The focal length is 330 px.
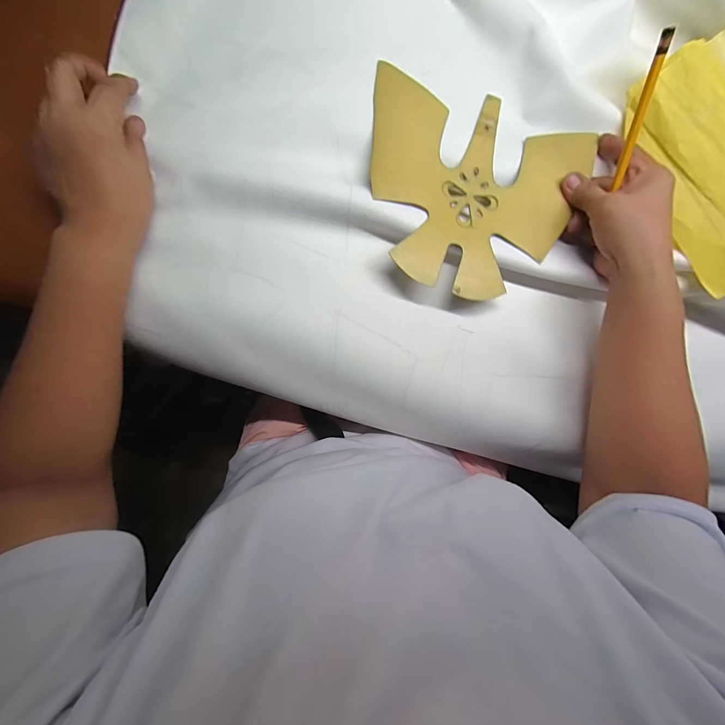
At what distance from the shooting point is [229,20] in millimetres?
310

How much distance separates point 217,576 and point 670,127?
508mm

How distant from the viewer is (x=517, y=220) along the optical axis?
1.070ft

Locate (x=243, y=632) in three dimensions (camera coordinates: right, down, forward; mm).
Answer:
(-56, 127, 158)

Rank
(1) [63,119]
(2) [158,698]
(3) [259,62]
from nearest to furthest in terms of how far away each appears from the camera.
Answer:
(2) [158,698] < (1) [63,119] < (3) [259,62]

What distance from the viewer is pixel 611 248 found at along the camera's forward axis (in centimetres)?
29.9

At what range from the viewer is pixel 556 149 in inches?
13.18

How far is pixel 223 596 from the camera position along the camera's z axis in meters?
0.168

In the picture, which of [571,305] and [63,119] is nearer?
[63,119]

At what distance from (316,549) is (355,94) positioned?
39.4 cm

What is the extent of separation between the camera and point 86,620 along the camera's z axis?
166 millimetres

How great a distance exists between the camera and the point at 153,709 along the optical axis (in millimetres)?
129

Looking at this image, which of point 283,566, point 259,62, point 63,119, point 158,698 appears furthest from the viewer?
point 259,62

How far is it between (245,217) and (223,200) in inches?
0.91

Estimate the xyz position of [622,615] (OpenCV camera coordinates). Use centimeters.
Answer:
(15.1, 14.7, 19.4)

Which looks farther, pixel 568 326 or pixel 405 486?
pixel 568 326

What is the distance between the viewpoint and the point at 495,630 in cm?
18.3

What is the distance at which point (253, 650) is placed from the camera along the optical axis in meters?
0.154

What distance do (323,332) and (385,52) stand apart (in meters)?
0.283

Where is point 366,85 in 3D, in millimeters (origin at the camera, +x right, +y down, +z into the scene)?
(4, -271, 326)

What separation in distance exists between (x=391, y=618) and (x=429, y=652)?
23 mm

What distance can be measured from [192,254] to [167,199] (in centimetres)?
5.2

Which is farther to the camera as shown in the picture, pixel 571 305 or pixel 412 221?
pixel 571 305
